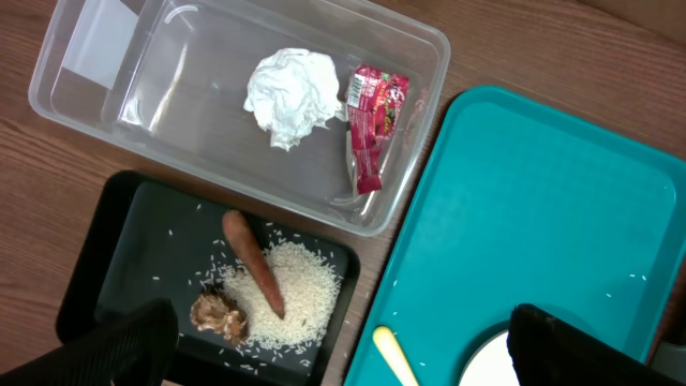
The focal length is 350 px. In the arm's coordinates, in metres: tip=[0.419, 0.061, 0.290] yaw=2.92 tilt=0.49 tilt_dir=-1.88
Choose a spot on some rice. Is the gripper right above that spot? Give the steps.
Rice: pixel (306, 279)
Going straight down, the gripper lands at: (330, 232)
Offset right in the image ~ -0.027 m
Offset up in the image ~ -0.051 m
Image right, in the arm's axes = (cos(yaw), sin(yaw)) = (cos(2.92), sin(2.92)) = (-0.976, 0.220)
Image up, in the arm's axes = (-sin(yaw), cos(yaw)) = (-0.220, -0.976)
Move = offset right * image right + offset up * image up = -0.027 * (-0.976, 0.220) + (-0.051) * (-0.220, -0.976) = (0.038, 0.044) m
Target = tip + move = (0.419, 0.061) + (0.038, 0.044) = (0.457, 0.105) m
Length of the move = sqrt(0.038**2 + 0.044**2) = 0.058 m
Lined up (within 0.02 m)? 0.058 >= 0.02, so no
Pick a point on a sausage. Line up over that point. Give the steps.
Sausage: pixel (239, 236)
Going straight down, the gripper lands at: (330, 232)
Offset right in the image ~ -0.095 m
Offset up in the image ~ -0.003 m
Image right, in the arm's axes = (cos(yaw), sin(yaw)) = (cos(2.92), sin(2.92)) = (-0.976, 0.220)
Image up, in the arm's axes = (-sin(yaw), cos(yaw)) = (-0.220, -0.976)
Move = offset right * image right + offset up * image up = -0.095 * (-0.976, 0.220) + (-0.003) * (-0.220, -0.976) = (0.093, -0.018) m
Target = tip + move = (0.419, 0.061) + (0.093, -0.018) = (0.512, 0.043) m
Length of the move = sqrt(0.093**2 + (-0.018)**2) = 0.095 m
Lined up already (within 0.02 m)? 0.095 >= 0.02, so no
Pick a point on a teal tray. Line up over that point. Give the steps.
Teal tray: pixel (547, 219)
Going straight down, the gripper lands at: (330, 232)
Offset right in the image ~ 0.247 m
Offset up in the image ~ 0.017 m
Image right, in the arm's axes = (cos(yaw), sin(yaw)) = (cos(2.92), sin(2.92)) = (-0.976, 0.220)
Image up, in the arm's axes = (-sin(yaw), cos(yaw)) = (-0.220, -0.976)
Move = offset right * image right + offset up * image up = 0.247 * (-0.976, 0.220) + 0.017 * (-0.220, -0.976) = (-0.245, 0.038) m
Target = tip + move = (0.419, 0.061) + (-0.245, 0.038) = (0.174, 0.099) m
Length of the move = sqrt((-0.245)**2 + 0.038**2) = 0.248 m
Lined up already (within 0.02 m)? 0.248 >= 0.02, so no
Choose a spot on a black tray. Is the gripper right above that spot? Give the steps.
Black tray: pixel (132, 252)
Going straight down, the gripper lands at: (330, 232)
Offset right in the image ~ -0.219 m
Offset up in the image ~ -0.025 m
Image right, in the arm's axes = (cos(yaw), sin(yaw)) = (cos(2.92), sin(2.92)) = (-0.976, 0.220)
Image up, in the arm's axes = (-sin(yaw), cos(yaw)) = (-0.220, -0.976)
Move = offset right * image right + offset up * image up = -0.219 * (-0.976, 0.220) + (-0.025) * (-0.220, -0.976) = (0.219, -0.024) m
Target = tip + move = (0.419, 0.061) + (0.219, -0.024) = (0.638, 0.037) m
Length of the move = sqrt(0.219**2 + (-0.024)**2) = 0.220 m
Lined up (within 0.02 m)? 0.220 >= 0.02, so no
